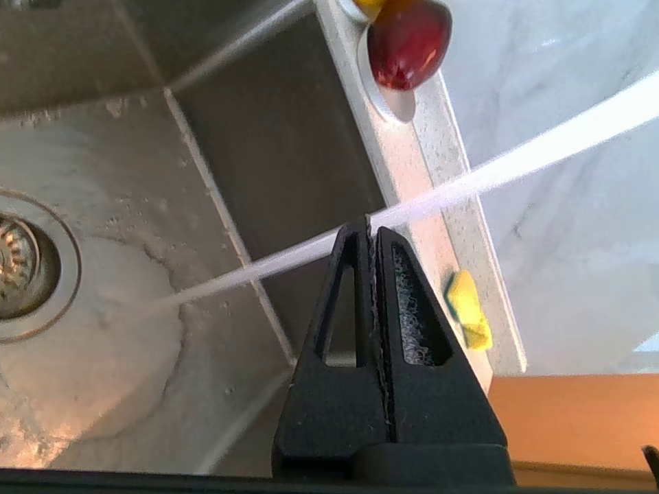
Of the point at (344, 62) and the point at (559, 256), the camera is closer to the point at (344, 62).
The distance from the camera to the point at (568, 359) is fifty-seven centimetres.
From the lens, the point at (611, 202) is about forty-seven centimetres away.
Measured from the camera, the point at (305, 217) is fifty centimetres away.
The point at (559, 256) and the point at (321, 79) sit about thirty-four centimetres from each other.
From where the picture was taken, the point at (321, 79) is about forty-three centimetres away.
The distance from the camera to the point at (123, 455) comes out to thirty-eight centimetres.
